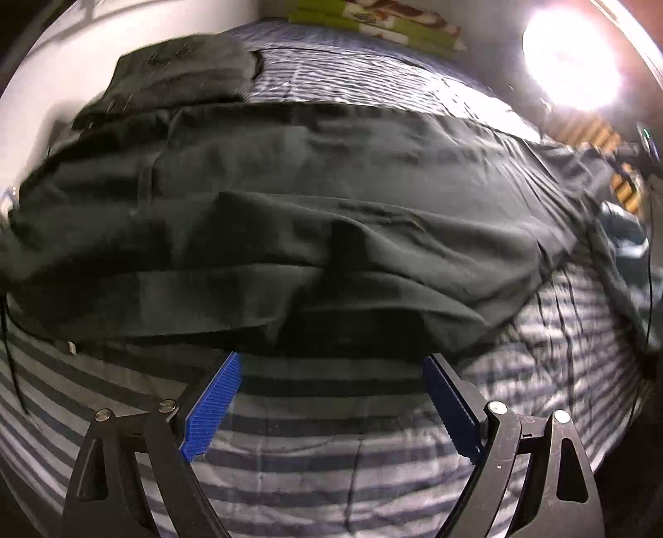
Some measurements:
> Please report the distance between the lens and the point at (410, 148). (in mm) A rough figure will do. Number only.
225
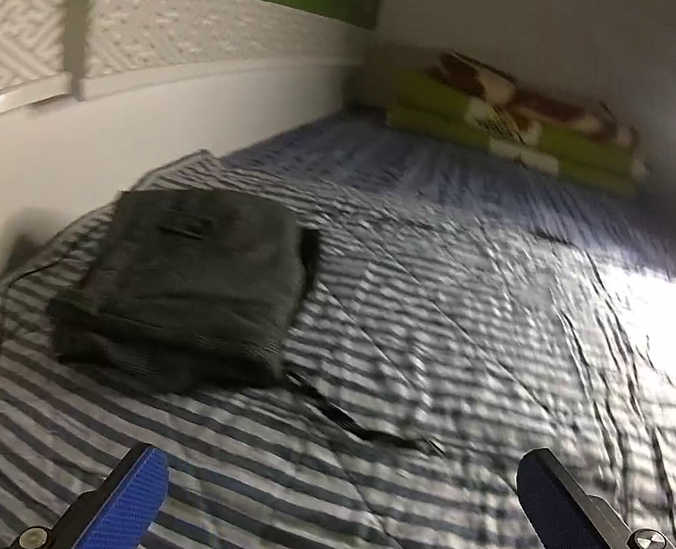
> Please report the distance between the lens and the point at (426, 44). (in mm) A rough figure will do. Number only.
1580
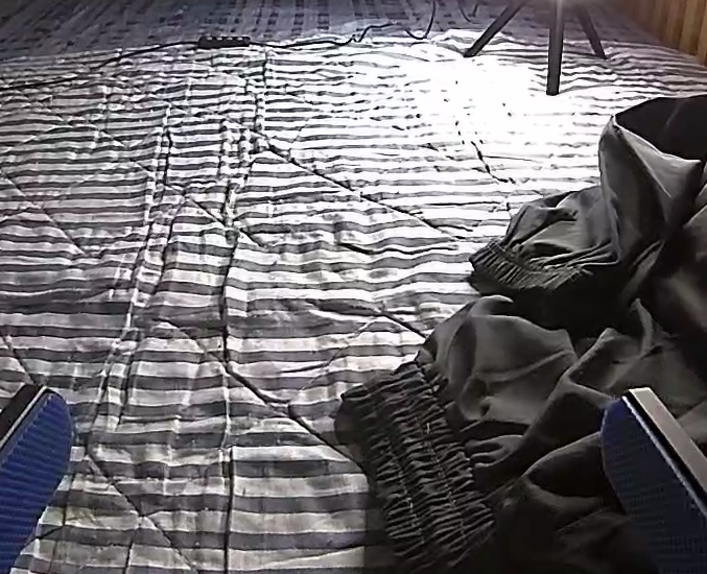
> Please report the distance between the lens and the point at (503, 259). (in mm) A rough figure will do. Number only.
451
